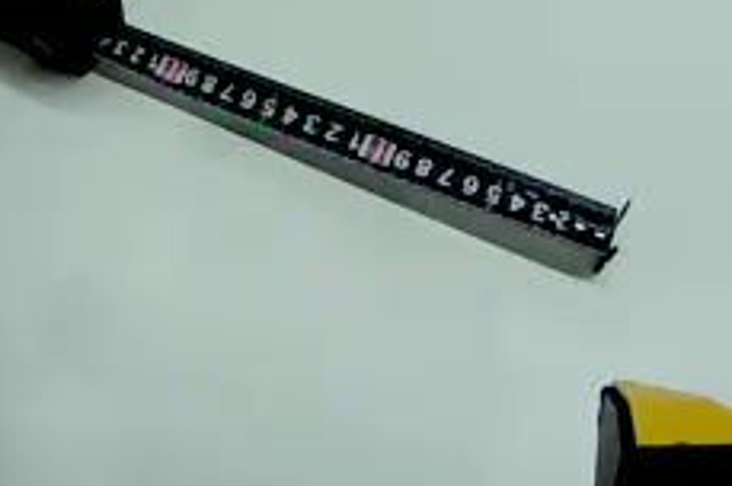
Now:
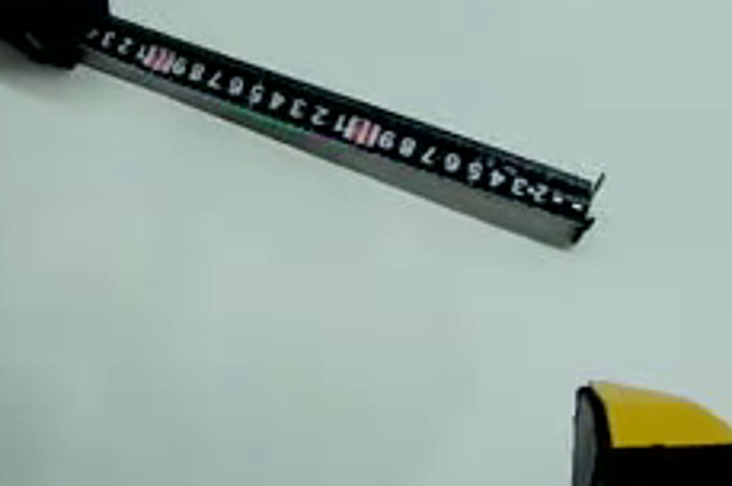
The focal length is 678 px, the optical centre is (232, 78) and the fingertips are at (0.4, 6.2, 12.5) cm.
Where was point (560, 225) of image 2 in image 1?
[582, 253]
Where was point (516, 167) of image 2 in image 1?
[537, 192]
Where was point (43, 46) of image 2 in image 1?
[53, 53]
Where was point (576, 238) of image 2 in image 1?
[598, 267]
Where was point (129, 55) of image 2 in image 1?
[141, 65]
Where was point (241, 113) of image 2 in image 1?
[253, 128]
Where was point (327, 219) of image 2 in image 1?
[341, 240]
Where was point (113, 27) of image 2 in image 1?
[126, 35]
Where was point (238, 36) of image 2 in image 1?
[251, 50]
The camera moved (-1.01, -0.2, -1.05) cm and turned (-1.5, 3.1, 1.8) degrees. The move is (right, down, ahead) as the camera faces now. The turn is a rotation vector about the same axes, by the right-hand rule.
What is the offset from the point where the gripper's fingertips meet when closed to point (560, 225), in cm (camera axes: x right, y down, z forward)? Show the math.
Match in image 1: (582, 253)
Lens distortion: too large to triangulate
Estimated depth ≈ 24.6 cm
Right of the camera ≈ 13.2 cm
Down from the camera ≈ 5.9 cm
Offset = (right, down, depth) - fingertips = (13.2, 5.9, 24.6) - (0.4, 6.2, 12.5) = (12.8, -0.3, 12.1) cm
Would the fingertips close on that exact spot? no
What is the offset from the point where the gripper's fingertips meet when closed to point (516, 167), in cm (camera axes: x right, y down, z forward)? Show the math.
Match in image 1: (537, 192)
Lens distortion: too large to triangulate
Estimated depth ≈ 26.0 cm
Right of the camera ≈ 11.7 cm
Down from the camera ≈ 3.7 cm
Offset = (right, down, depth) - fingertips = (11.7, 3.7, 26.0) - (0.4, 6.2, 12.5) = (11.3, -2.5, 13.5) cm
Would the fingertips close on that exact spot? no
